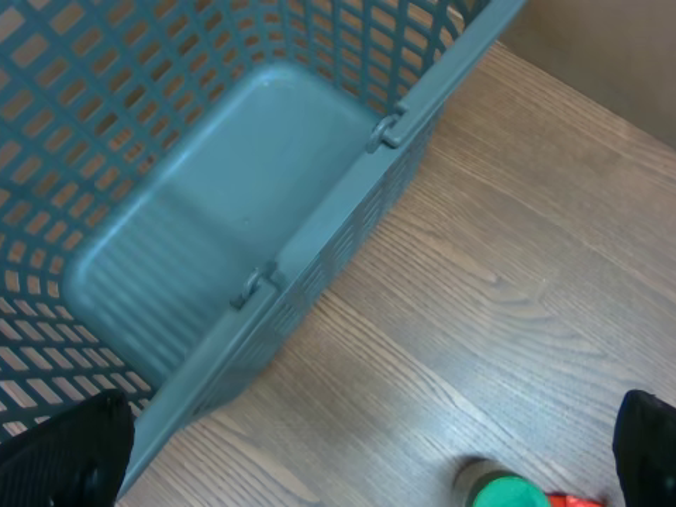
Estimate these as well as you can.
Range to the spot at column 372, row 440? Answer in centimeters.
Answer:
44.4 cm
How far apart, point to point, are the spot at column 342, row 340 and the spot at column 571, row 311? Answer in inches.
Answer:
9.4 in
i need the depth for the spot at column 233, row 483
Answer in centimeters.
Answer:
44.4 cm
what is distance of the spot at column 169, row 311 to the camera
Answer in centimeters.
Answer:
48.1 cm
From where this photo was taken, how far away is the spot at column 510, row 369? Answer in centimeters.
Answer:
45.1 cm
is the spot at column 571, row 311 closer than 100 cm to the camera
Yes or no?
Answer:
yes
